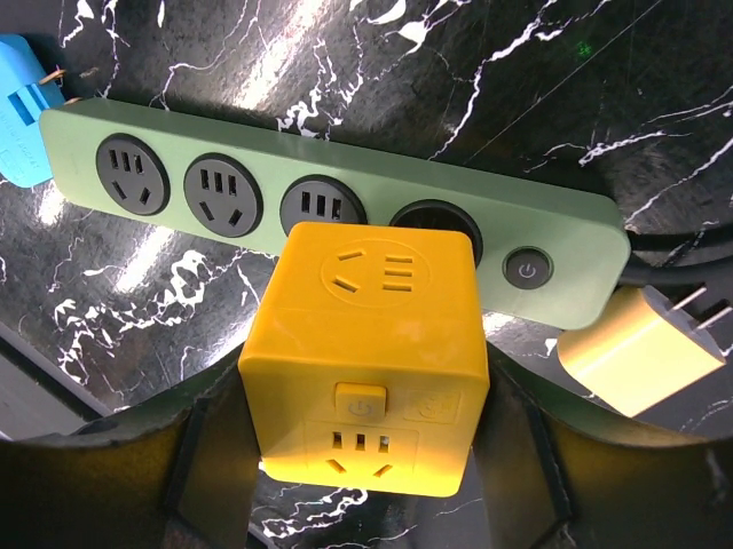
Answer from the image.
Which way, rightward or leftward in the camera's view, must the round switch be slid to knock into the green power strip?
leftward

If you're looking at the yellow cube plug in the image and want to look at the round switch next, which way do you shift your gaze, left or right?
right

If the picture were flipped upside down, would the round switch be below the yellow cube plug?
yes

